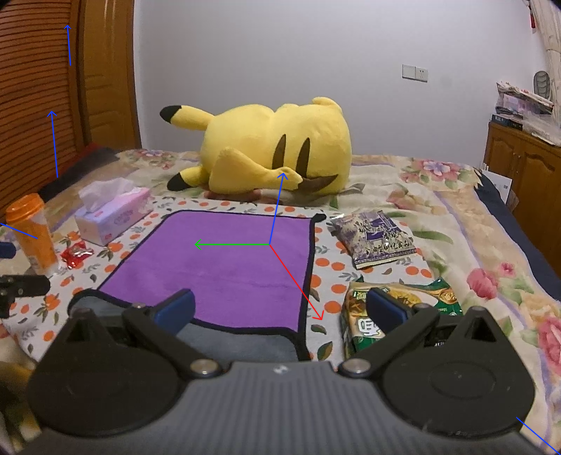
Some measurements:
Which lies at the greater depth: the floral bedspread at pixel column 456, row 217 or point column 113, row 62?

point column 113, row 62

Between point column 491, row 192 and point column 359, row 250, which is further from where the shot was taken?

point column 491, row 192

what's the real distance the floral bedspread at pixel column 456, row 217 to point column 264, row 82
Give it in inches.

55.7 inches

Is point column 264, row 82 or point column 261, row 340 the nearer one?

point column 261, row 340

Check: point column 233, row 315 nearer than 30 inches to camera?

yes

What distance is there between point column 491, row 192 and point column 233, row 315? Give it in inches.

34.6 inches

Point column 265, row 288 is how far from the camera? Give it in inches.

12.9 inches

